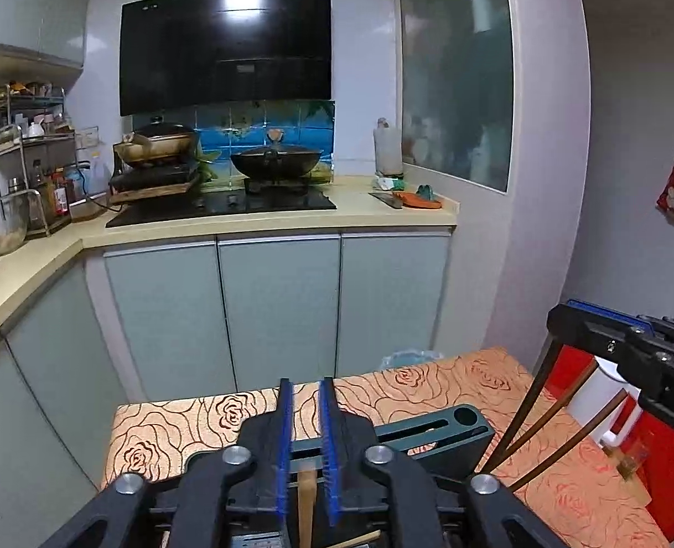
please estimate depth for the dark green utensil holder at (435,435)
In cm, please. Around 21 cm.
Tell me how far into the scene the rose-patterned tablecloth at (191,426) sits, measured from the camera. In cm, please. Its depth is about 38 cm.
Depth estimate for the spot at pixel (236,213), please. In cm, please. It's roughly 98 cm from the lens.
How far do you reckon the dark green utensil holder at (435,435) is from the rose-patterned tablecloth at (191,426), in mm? My estimate is 324 mm.
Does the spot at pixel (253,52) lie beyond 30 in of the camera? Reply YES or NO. YES
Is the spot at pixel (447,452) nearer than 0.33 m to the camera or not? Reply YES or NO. YES
